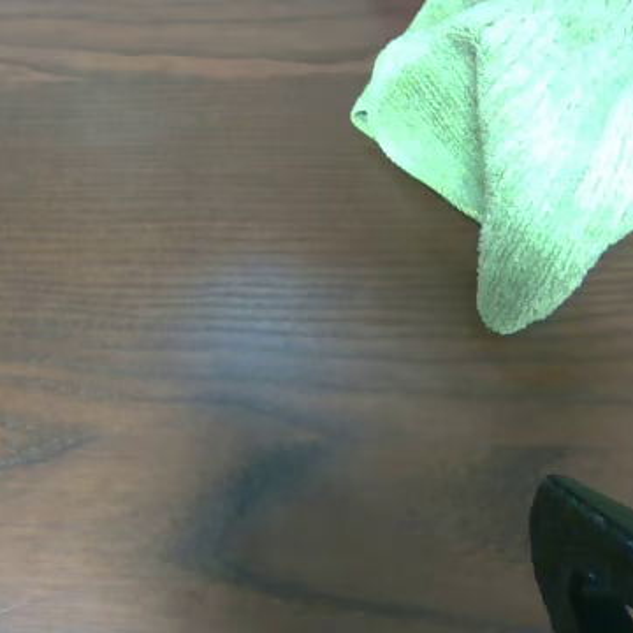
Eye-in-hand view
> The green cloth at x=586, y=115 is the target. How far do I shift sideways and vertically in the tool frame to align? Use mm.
right by 110 mm, up by 54 mm
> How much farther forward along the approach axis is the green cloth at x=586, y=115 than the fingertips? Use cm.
approximately 12.4 cm
